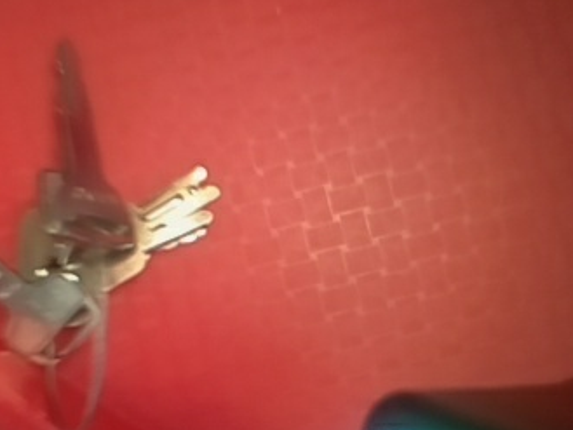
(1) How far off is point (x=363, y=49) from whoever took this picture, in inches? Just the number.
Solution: 6.5
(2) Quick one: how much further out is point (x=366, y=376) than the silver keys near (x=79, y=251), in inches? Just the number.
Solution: 0.8
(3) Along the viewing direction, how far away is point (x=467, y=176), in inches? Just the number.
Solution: 6.5
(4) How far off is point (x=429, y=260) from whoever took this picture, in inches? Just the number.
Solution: 6.3
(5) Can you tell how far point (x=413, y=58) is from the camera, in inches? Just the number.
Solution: 6.6
